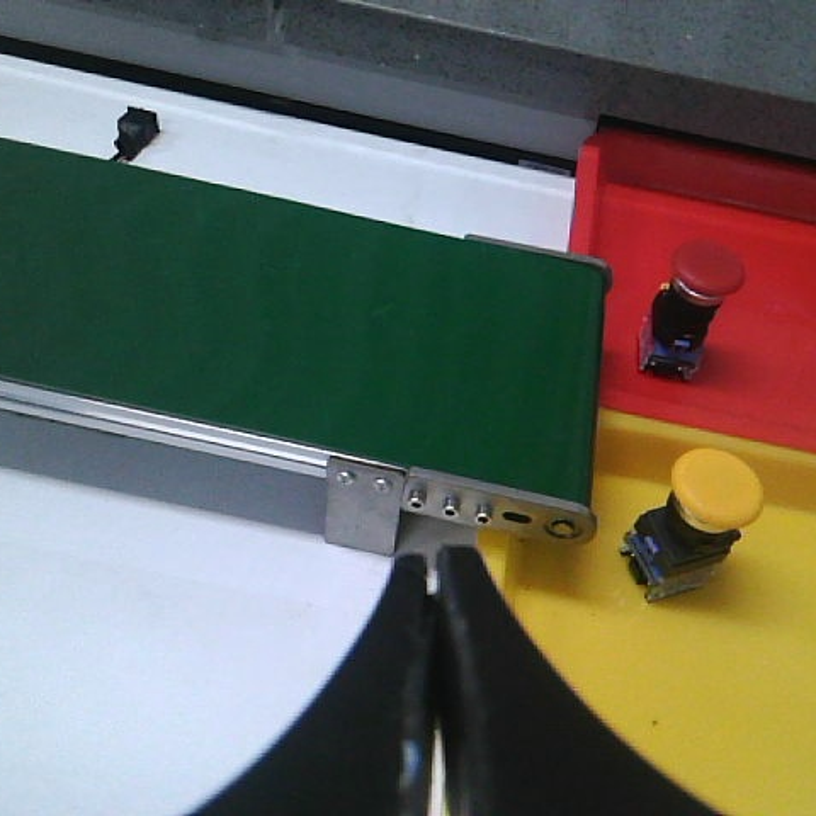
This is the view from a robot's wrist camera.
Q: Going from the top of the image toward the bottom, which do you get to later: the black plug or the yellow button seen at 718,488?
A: The yellow button
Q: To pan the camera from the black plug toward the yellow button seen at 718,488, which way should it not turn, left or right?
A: Left
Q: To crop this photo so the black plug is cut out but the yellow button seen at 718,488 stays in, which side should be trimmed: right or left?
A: Left
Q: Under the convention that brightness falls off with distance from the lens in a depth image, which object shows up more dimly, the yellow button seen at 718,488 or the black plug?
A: The black plug
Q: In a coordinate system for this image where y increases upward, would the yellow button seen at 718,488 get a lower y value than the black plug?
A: Yes
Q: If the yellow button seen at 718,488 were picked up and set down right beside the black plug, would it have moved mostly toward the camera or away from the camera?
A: Away from the camera
